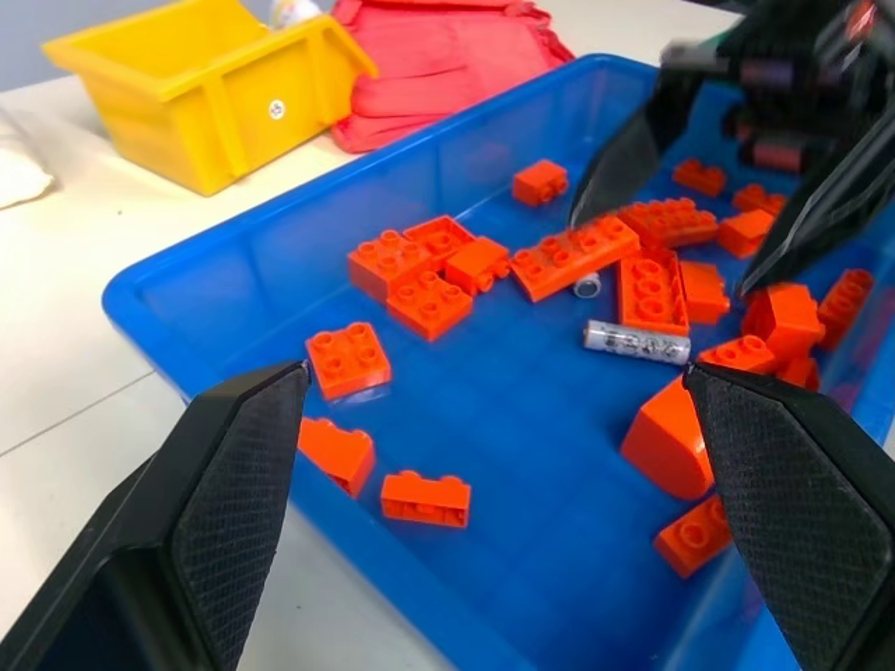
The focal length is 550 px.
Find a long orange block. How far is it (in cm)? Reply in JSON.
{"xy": [564, 257], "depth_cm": 27.7}
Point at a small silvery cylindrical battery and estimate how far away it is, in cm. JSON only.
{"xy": [604, 336], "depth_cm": 24.8}
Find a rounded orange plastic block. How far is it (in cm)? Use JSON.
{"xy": [350, 362], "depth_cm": 23.8}
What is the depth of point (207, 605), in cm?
6.3
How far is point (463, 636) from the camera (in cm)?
11.9
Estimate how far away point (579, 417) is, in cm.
23.2
